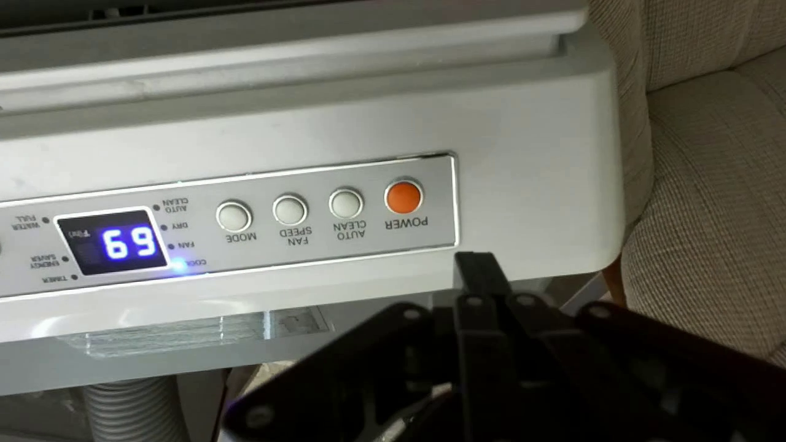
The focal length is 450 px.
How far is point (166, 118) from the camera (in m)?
0.19
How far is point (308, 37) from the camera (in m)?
0.18
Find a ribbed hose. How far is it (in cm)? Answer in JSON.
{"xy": [135, 413], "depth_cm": 67.9}
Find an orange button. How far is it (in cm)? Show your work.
Location: (402, 197)
Opposite edges: (385, 197), (421, 197)
Size in the image = 421 − 385 = 36 px
Physical size ≈ 1.6 cm
Depth = focal length × physical size ÷ size in the image = 450 × 1.6 ÷ 36 = 20.0 cm
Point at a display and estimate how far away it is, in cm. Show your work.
Location: (113, 240)
Opposite edges: (68, 246), (158, 236)
Size in the image = √((158 − 68)² + (246 − 236)²) = 91 px
Physical size ≈ 4.0 cm
Depth = focal length × physical size ÷ size in the image = 450 × 4.0 ÷ 91 = 19.8 cm
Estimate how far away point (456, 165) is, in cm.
20.0
